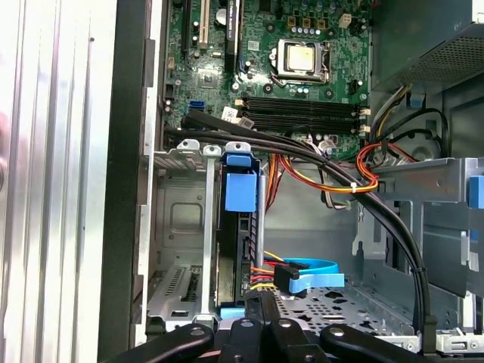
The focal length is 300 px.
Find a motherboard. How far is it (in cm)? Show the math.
Pixel: (277, 63)
Opposite edges: (167, 73), (368, 79)
Span in pixels = sqrt((368 - 167)**2 + (79 - 73)**2) = 201 px
Real span ~ 24.3 cm
Distance = focal length * real span / span in pixels = 300 * 24.3 / 201 = 36.3 cm
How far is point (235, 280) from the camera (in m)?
0.209
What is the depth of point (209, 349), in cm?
10.0
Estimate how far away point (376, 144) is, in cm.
33.0
